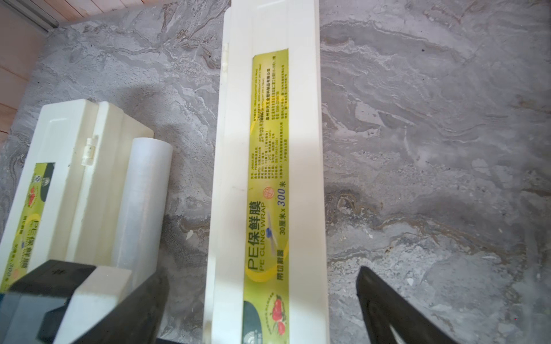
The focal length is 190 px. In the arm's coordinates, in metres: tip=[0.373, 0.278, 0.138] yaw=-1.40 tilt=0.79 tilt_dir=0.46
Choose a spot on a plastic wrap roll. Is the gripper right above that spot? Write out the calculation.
Plastic wrap roll: at (146, 184)
Where the gripper would land: (280, 266)
Offset right in the image ≈ -0.174 m
Offset up in the image ≈ 0.071 m
Image right, in the arm's axes = (cos(yaw), sin(yaw)) = (cos(-1.40), sin(-1.40)) = (0.170, -0.985)
Image up, in the arm's axes = (-sin(yaw), cos(yaw)) = (0.985, 0.170)
Move = offset right × image right + offset up × image up = -0.174 × (0.170, -0.985) + 0.071 × (0.985, 0.170) = (0.040, 0.183) m
New position = tip + move = (0.373, 0.278) + (0.040, 0.183) = (0.413, 0.461) m
Length of the move = √(0.040² + 0.183²) = 0.187 m
Lined up (within 0.02 m)? 0.187 ≥ 0.02, so no
